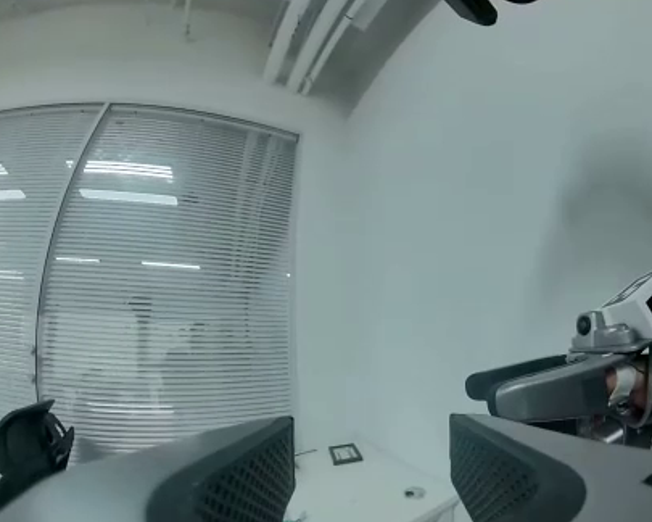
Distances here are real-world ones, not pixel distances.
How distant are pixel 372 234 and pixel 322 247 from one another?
283 millimetres

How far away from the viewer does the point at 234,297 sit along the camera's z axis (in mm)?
1050

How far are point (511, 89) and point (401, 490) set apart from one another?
1251 mm

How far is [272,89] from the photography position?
1.464 meters

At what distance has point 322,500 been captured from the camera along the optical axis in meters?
0.506

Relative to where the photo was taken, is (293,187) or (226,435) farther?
(293,187)

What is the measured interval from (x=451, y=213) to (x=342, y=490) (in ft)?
3.056

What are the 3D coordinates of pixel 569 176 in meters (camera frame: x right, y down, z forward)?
(0.518, -0.217, 0.367)

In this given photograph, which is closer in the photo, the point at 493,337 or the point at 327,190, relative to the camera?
the point at 493,337

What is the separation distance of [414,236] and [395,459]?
33.30 inches

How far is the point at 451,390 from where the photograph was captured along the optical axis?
559 millimetres

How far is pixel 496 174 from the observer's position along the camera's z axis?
0.549 meters

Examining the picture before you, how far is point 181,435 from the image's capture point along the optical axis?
2.568 ft

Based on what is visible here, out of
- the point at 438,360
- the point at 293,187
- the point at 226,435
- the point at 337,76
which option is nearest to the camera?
the point at 226,435

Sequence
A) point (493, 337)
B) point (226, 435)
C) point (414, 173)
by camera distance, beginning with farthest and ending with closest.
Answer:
point (414, 173), point (493, 337), point (226, 435)

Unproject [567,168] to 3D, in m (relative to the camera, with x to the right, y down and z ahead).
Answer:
(0.519, -0.238, 0.371)

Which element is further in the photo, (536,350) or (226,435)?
(536,350)

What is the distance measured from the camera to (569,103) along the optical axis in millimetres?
366

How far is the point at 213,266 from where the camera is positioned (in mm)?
1059

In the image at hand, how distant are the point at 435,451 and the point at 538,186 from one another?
2.681 feet

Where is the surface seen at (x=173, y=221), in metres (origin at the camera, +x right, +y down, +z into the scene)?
(-0.681, -0.186, 1.052)

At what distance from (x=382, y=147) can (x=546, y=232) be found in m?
0.885

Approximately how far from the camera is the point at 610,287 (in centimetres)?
26.0
